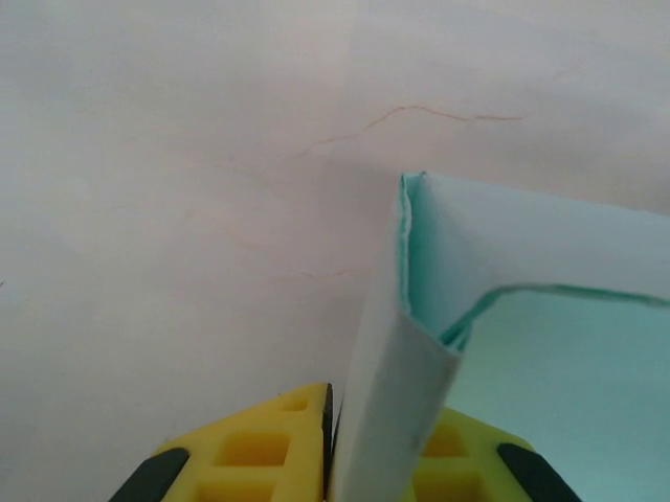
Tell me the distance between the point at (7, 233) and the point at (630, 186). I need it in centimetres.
30.7 centimetres.
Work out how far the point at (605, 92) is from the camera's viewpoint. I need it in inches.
10.1 inches.
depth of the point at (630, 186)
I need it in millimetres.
227 millimetres.
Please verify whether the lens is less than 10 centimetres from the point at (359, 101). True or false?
False.
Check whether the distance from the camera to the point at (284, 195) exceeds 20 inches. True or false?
False.
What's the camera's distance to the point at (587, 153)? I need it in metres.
0.233 metres.
